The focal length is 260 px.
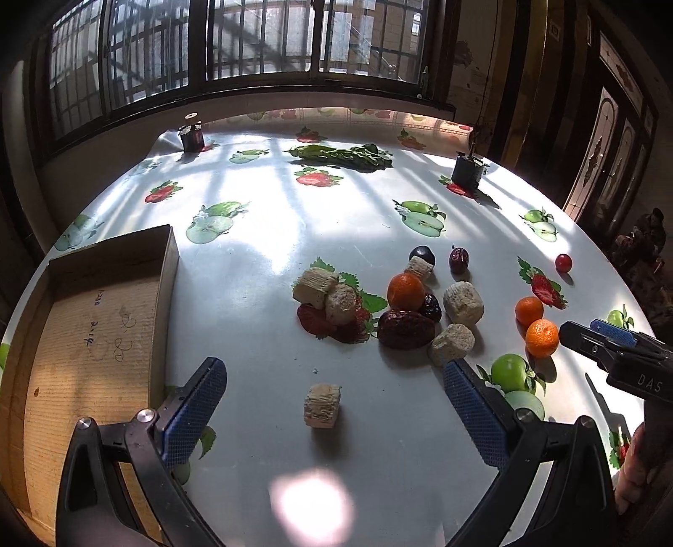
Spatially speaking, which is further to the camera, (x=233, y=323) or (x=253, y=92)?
(x=253, y=92)

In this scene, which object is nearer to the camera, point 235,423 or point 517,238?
point 235,423

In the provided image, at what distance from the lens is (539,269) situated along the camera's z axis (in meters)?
0.272

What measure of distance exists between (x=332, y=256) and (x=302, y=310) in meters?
0.072

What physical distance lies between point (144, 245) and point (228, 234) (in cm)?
9.7

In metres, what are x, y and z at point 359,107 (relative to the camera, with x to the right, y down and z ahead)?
(0.121, -0.867, 1.059)

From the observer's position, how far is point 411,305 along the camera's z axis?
0.623ft

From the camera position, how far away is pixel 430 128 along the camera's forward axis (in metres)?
0.586

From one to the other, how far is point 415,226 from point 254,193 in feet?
0.732

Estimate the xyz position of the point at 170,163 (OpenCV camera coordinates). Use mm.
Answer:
(-375, -274, 454)

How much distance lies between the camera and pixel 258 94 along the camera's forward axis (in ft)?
3.075

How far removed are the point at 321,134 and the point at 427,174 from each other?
0.296 metres

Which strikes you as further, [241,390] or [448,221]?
[448,221]

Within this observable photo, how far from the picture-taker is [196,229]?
27.3 cm

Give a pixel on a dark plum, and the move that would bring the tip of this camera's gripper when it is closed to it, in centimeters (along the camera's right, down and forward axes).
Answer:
(422, 253), offset (8.3, -6.3, 10.7)

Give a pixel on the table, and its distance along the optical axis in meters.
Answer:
[260, 236], 0.268 meters

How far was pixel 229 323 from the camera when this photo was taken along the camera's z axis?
18.9 centimetres

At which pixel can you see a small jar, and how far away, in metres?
[191,135], 0.475 metres

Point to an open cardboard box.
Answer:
(84, 337)

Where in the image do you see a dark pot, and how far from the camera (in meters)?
(468, 171), 0.403 meters

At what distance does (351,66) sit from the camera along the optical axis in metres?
0.990

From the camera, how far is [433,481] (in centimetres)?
11.6
